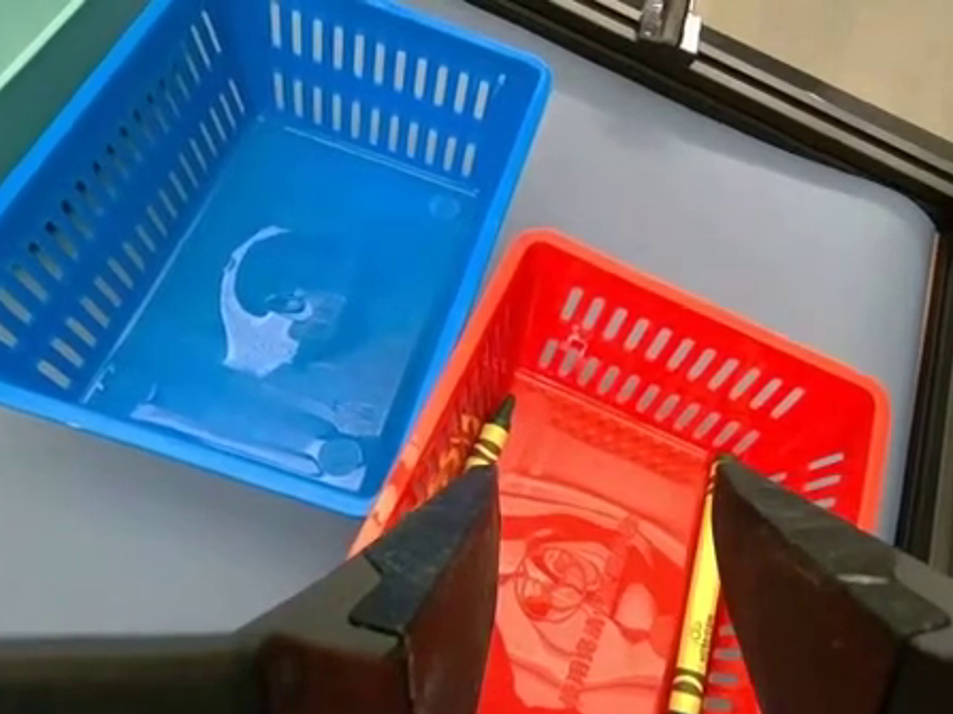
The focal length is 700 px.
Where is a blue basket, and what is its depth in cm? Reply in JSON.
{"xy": [197, 295], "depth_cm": 22.0}
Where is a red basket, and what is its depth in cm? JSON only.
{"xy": [657, 384], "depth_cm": 21.8}
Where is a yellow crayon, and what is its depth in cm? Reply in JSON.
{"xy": [693, 657], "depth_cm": 19.9}
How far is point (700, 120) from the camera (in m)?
0.303
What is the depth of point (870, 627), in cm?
6.5
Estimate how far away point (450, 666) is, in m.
0.074
